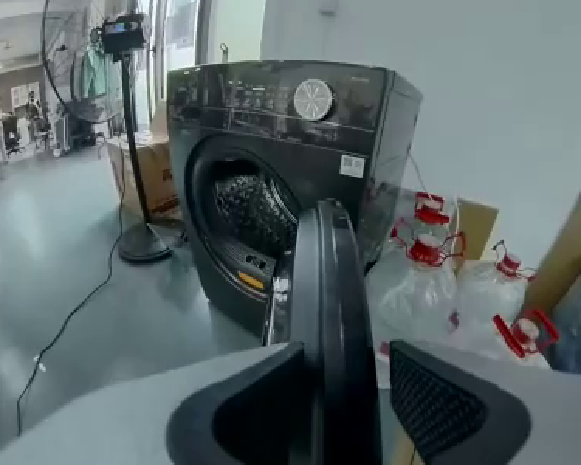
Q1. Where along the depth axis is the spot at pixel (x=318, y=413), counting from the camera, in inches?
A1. I'd estimate 3.2 inches.

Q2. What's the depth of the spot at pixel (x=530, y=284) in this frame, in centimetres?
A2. Roughly 77.5 centimetres.

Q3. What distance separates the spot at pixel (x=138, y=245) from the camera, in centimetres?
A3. 124.4 centimetres from the camera.

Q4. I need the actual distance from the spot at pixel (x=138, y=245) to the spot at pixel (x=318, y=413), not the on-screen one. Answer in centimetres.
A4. Estimated: 144.3 centimetres.

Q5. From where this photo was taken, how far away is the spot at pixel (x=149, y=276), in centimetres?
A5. The camera is 110.5 centimetres from the spot at pixel (x=149, y=276).

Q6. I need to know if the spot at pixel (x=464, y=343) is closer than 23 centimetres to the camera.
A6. No

